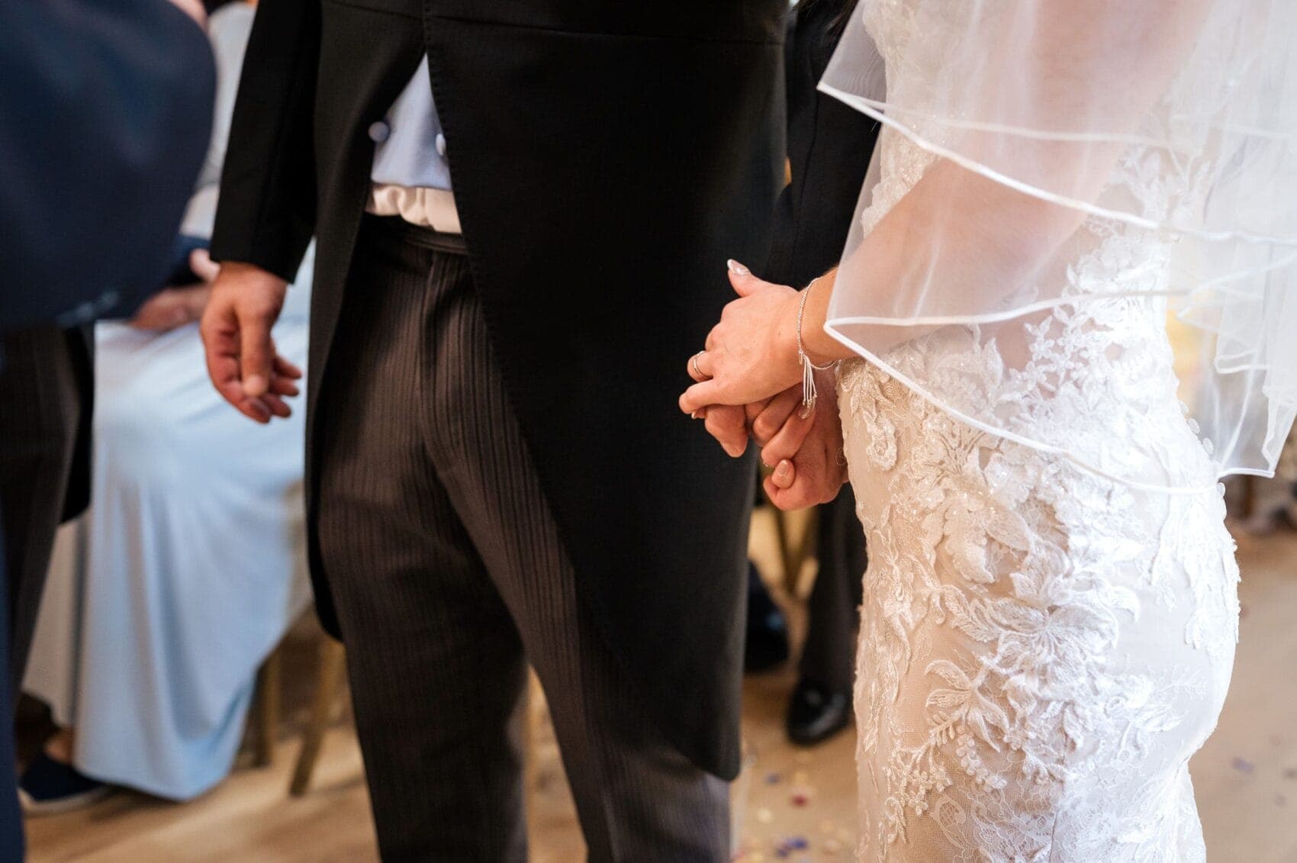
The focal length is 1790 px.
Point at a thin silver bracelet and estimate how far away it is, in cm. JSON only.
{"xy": [807, 359], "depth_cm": 145.0}
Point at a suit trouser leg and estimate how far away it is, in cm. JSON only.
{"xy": [837, 597], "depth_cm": 307.6}
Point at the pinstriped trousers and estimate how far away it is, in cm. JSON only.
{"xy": [472, 589], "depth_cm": 178.8}
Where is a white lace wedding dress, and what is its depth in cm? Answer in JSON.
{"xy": [1030, 635], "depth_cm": 136.2}
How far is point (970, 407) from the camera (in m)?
1.35
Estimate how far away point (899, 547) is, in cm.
142.9
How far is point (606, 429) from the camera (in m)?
1.64
